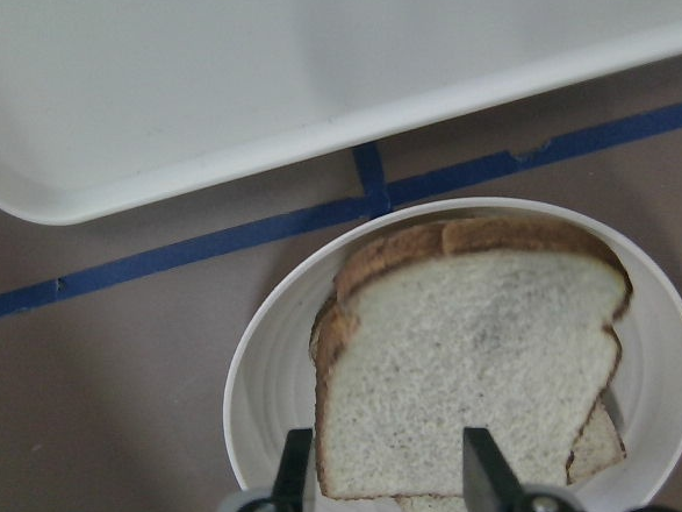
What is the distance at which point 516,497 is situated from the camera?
11.2 cm

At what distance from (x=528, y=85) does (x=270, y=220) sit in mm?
111

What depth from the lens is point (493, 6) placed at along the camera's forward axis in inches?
7.46

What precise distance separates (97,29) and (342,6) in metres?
0.087

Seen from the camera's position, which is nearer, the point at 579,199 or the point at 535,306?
the point at 535,306

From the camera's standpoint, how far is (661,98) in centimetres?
20.2

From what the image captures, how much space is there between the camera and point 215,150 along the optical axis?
207mm

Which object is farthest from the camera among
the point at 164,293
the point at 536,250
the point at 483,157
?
the point at 164,293

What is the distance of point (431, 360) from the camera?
20.0 cm

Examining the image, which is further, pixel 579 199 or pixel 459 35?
pixel 579 199

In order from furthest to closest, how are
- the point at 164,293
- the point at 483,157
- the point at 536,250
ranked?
the point at 164,293 > the point at 483,157 > the point at 536,250

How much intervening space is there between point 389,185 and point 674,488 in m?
0.224

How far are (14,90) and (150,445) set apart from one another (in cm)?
16.6

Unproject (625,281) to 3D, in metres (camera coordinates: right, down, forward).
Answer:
(0.100, 0.009, 0.187)

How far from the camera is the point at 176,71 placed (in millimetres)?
197

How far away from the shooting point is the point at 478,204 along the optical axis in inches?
7.56

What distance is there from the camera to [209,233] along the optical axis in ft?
0.726

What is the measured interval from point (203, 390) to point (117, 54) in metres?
0.146

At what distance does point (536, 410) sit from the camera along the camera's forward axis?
0.687 ft

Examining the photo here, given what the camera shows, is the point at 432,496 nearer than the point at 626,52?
No

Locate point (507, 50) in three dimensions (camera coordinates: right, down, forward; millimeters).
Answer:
(60, -75, 195)

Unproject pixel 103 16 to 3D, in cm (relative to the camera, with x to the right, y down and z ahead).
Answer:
(-8.3, -8.4, 19.0)

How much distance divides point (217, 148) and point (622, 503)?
24.2 cm
